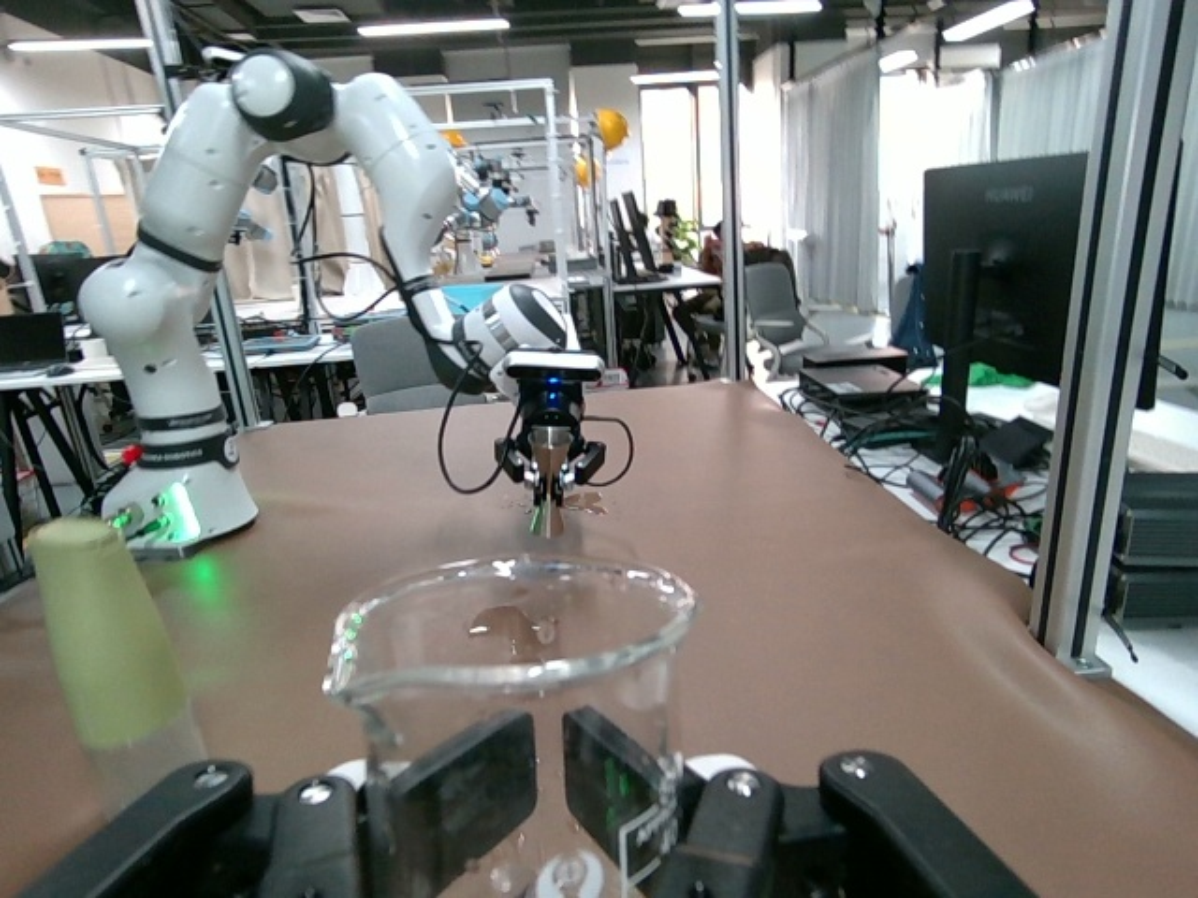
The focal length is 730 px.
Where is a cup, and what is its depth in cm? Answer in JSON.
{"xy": [510, 687], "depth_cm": 10.0}
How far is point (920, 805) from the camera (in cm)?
9.4
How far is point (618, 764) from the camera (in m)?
0.10
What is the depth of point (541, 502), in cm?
95.5
